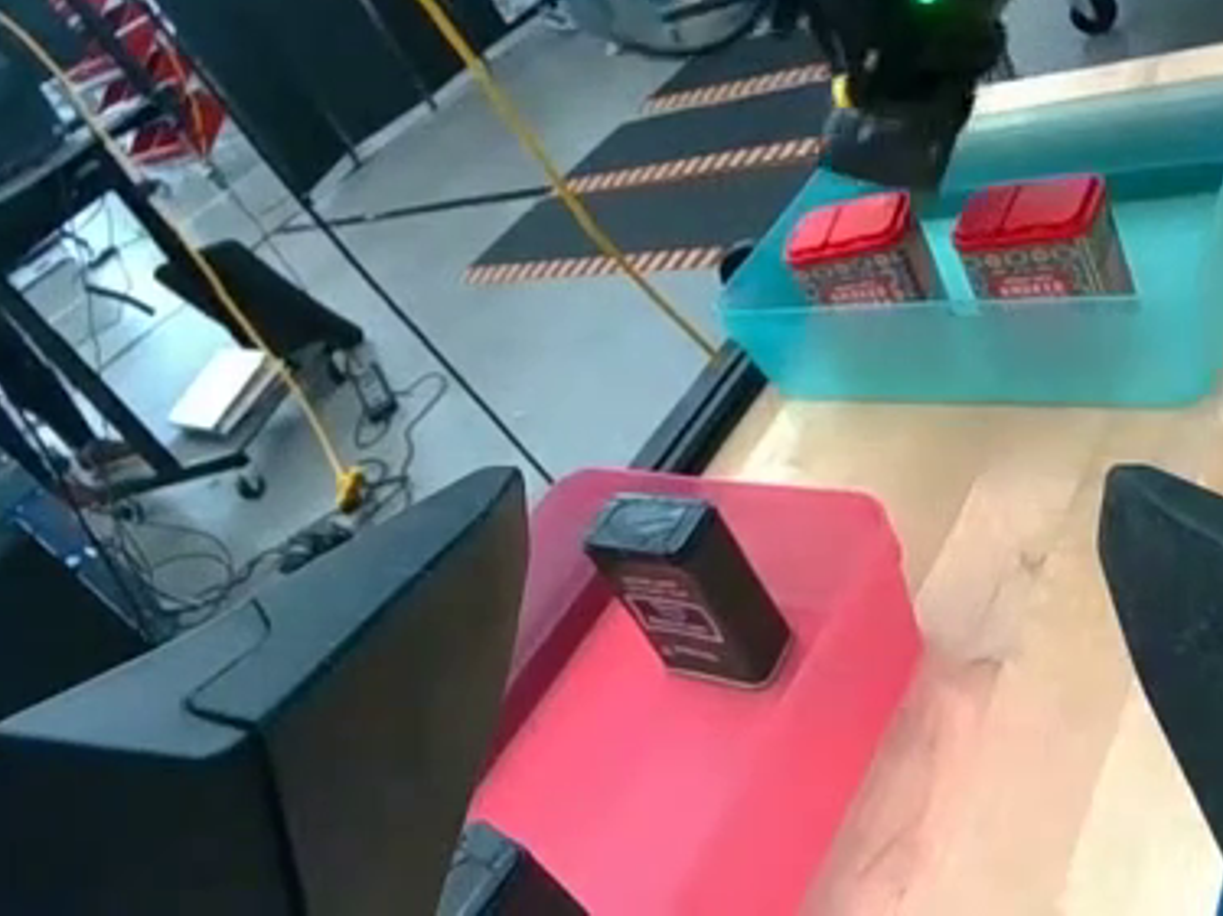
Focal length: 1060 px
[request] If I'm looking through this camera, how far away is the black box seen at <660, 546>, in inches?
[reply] Relative to the camera, the black box seen at <660, 546> sits at a depth of 16.0 inches.
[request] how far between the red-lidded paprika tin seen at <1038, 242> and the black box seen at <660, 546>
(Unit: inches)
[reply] As the crow flies, the red-lidded paprika tin seen at <1038, 242> to the black box seen at <660, 546> is 8.7 inches.
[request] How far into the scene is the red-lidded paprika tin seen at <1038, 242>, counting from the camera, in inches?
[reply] The range from the camera to the red-lidded paprika tin seen at <1038, 242> is 18.9 inches.
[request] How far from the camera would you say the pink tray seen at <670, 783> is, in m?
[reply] The distance from the camera to the pink tray seen at <670, 783> is 0.418 metres.
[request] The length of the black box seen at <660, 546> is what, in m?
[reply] Lengthwise, the black box seen at <660, 546> comes in at around 0.095 metres.
